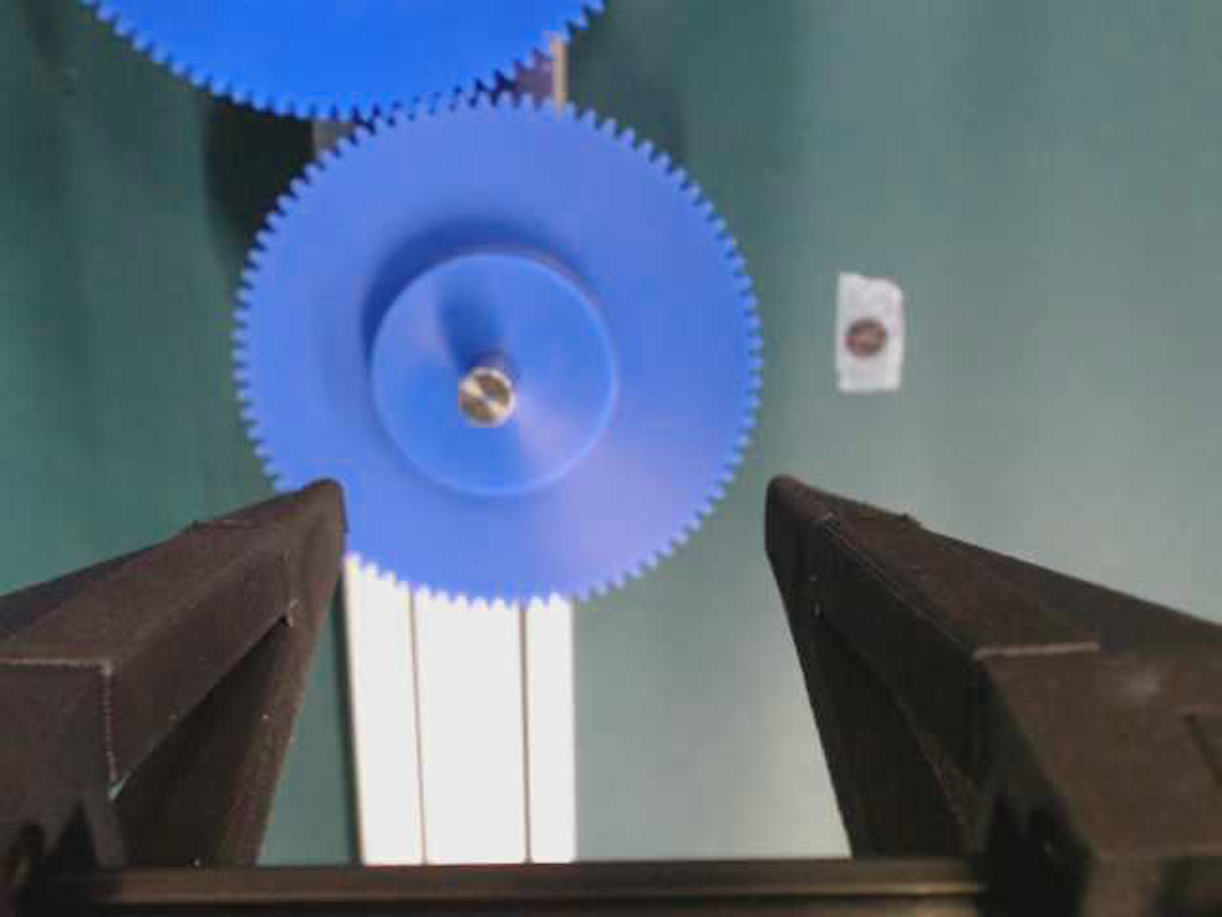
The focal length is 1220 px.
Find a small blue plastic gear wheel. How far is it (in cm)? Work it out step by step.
Location: (510, 243)
Edge pixels: (235, 339), (758, 361)
Span in pixels = √((758 − 235)² + (361 − 339)²) = 523 px
Actual span ≈ 12.4 cm
Depth = focal length × actual span ÷ span in pixels = 1220 × 12.4 ÷ 523 = 28.9 cm
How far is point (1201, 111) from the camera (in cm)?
32.3
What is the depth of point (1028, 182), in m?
0.33
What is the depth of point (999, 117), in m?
0.32
